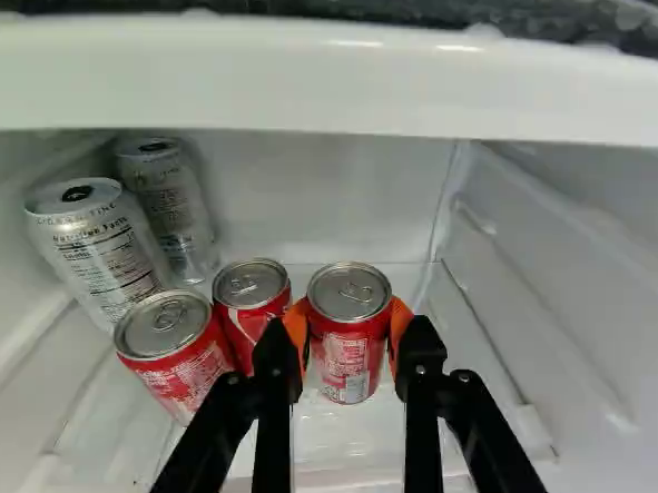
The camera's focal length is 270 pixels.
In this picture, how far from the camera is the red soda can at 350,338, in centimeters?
15.8
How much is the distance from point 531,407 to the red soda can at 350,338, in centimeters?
19.0
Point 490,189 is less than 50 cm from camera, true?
Yes.
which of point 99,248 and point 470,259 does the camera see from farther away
point 470,259
